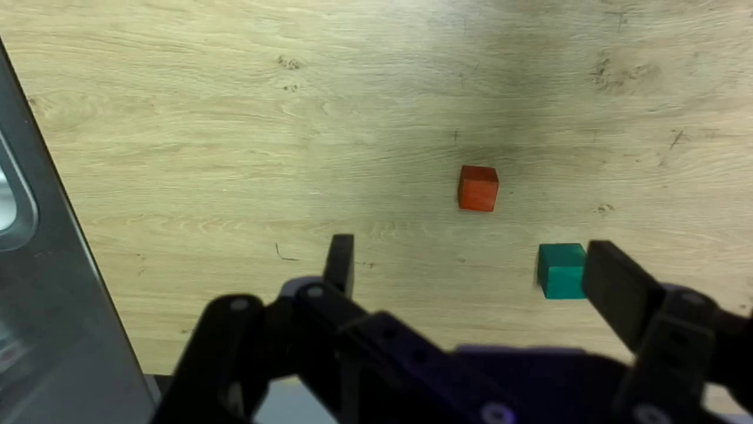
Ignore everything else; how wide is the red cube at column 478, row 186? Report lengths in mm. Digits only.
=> 43
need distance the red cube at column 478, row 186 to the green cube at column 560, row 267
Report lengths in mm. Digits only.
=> 143
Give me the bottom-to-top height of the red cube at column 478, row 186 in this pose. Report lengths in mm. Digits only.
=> 32
